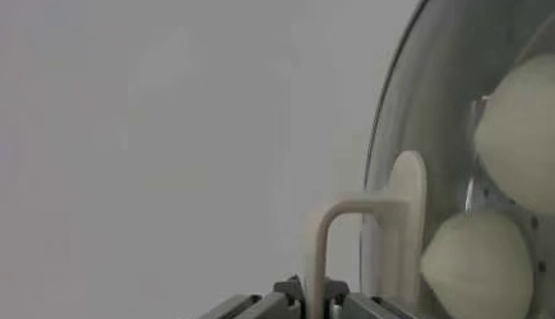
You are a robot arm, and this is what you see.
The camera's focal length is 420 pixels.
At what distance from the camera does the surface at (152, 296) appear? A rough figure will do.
Approximately 48cm.
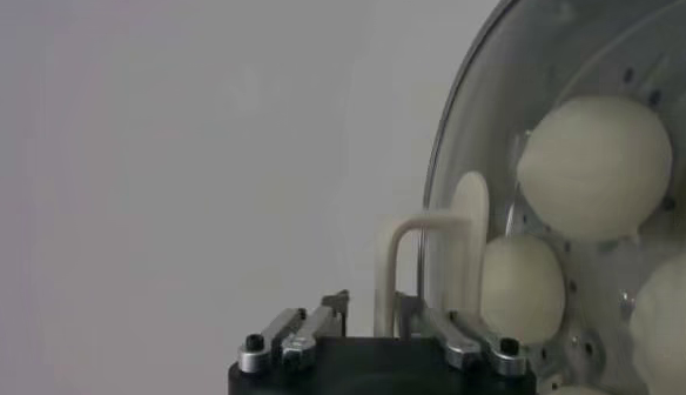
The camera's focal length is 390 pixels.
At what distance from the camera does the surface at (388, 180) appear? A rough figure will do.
Approximately 49cm.
